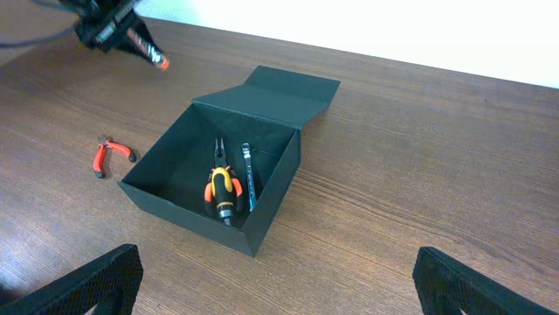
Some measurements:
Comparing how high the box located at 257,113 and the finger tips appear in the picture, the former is higher.
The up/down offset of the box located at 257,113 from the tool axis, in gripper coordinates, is 0.056 m down.
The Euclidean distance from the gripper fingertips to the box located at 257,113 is 0.380 m.
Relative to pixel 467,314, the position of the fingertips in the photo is higher.
